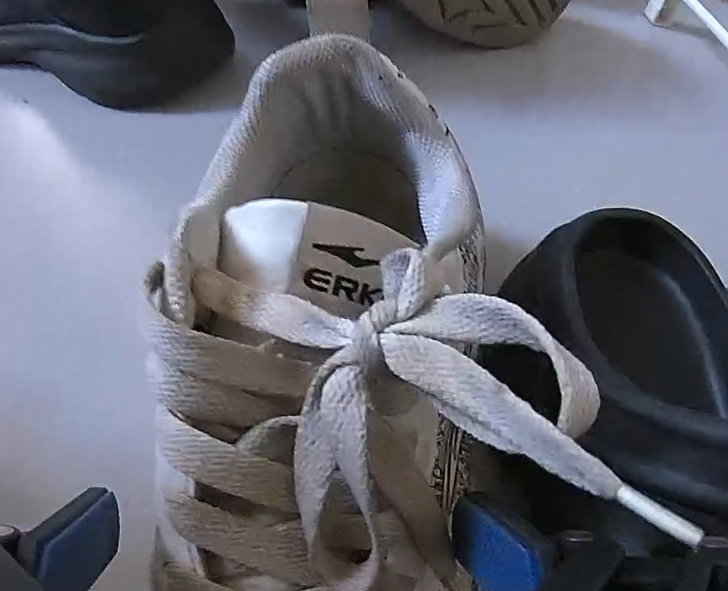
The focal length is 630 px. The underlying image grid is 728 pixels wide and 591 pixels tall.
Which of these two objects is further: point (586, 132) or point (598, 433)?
point (586, 132)

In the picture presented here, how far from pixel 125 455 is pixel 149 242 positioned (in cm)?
10.4

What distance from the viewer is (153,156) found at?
0.311 m

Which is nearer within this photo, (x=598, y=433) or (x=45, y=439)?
(x=598, y=433)

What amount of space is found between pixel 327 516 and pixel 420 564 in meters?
0.030

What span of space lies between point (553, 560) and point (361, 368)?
5.3cm

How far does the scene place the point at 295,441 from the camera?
12.9cm

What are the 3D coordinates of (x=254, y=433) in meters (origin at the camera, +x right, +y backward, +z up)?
(-0.024, -0.136, -0.031)

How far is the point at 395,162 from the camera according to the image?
8.44 inches

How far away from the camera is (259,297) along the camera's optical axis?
143 mm

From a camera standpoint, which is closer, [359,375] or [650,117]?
[359,375]

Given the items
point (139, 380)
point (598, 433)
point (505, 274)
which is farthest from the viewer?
point (505, 274)

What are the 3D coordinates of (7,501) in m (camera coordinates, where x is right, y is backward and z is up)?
(-0.140, -0.209, -0.080)

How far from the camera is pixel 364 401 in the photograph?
0.121 m

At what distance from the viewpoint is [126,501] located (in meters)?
0.214

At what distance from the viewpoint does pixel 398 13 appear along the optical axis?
1.302 feet

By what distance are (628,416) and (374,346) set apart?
0.249 ft

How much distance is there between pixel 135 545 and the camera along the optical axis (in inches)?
8.03

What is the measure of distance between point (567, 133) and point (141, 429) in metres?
0.274

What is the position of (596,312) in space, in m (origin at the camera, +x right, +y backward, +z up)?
(0.084, -0.215, -0.005)

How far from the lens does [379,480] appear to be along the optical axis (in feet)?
0.419

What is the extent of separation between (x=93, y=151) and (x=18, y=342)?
120 millimetres

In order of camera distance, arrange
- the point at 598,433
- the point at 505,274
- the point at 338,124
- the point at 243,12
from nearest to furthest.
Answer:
the point at 598,433 → the point at 338,124 → the point at 505,274 → the point at 243,12
